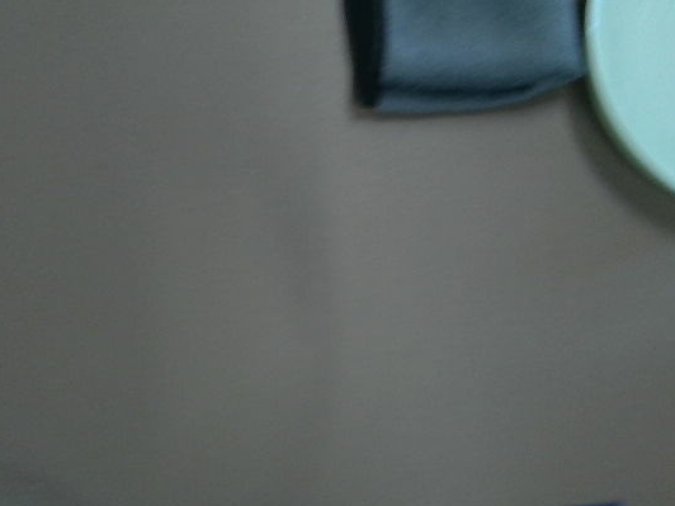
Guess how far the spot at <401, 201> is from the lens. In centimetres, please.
Approximately 30.0 centimetres

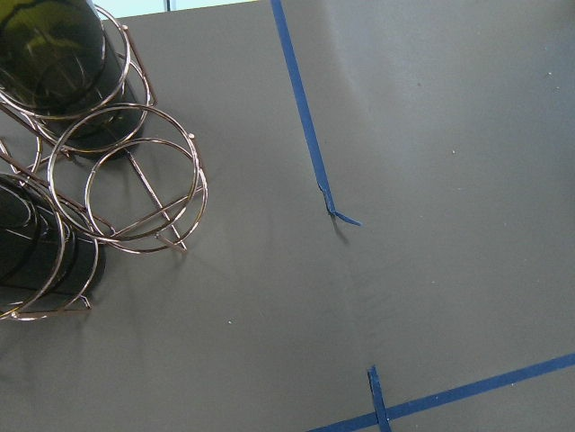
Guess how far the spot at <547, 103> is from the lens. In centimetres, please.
Approximately 42.8 centimetres

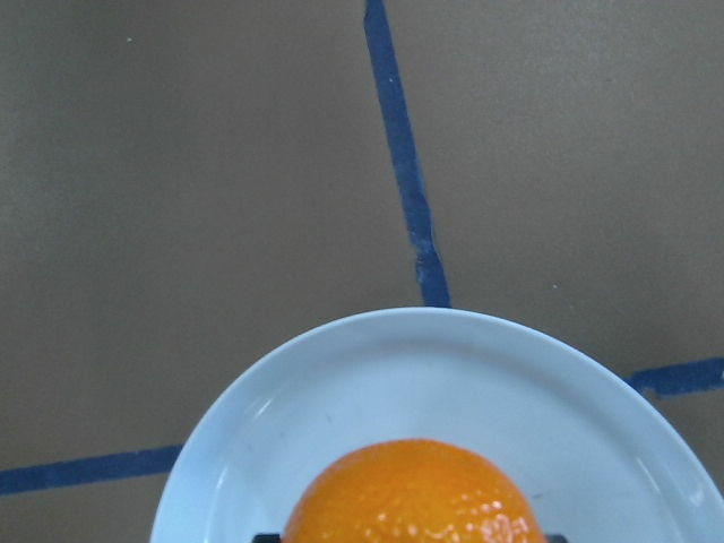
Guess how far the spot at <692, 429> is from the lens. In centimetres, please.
Approximately 16.8 centimetres

